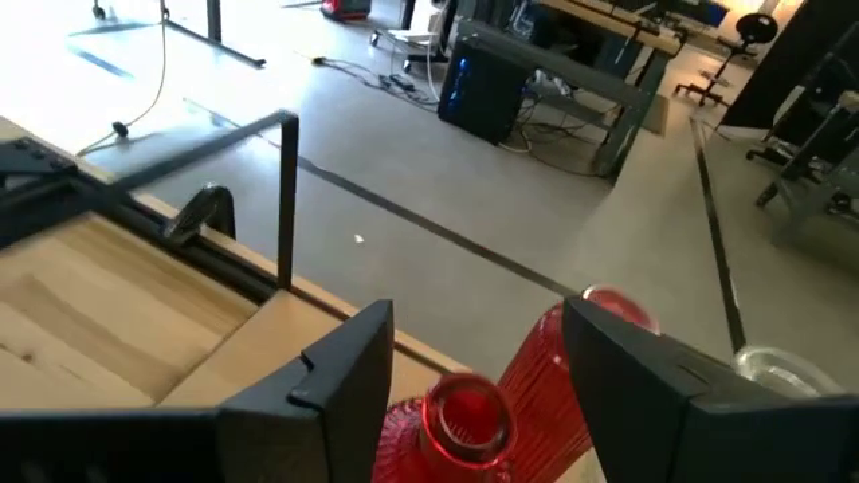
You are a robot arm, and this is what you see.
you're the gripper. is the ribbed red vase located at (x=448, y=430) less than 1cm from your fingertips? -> no
